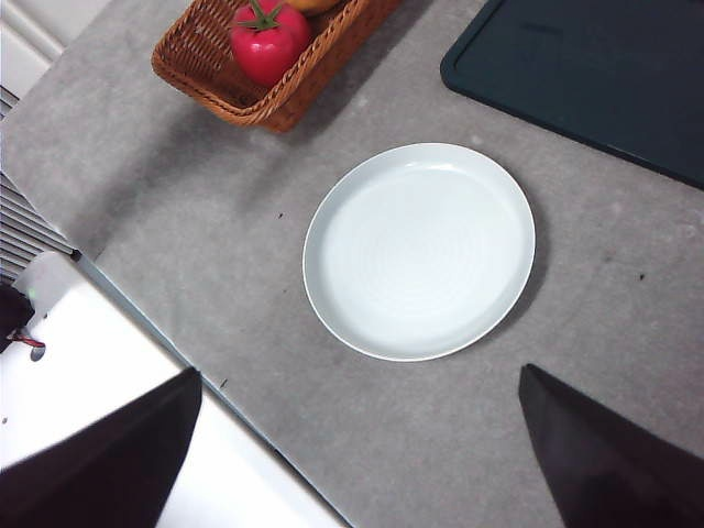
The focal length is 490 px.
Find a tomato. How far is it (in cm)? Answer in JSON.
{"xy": [270, 35], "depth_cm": 46.2}
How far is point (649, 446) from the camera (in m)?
0.083
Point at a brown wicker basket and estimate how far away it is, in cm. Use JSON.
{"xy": [191, 57], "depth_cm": 54.0}
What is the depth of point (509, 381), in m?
0.343
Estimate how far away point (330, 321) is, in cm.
38.9
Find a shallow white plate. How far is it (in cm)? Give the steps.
Position in the image: (419, 250)
Opposite edges: (304, 251), (534, 251)
Apparent size = 534 - 304 = 230 px
Real size ~ 18.4 cm
Distance from the camera = focal length * real size / apparent size = 490 * 18.4 / 230 = 39.2 cm
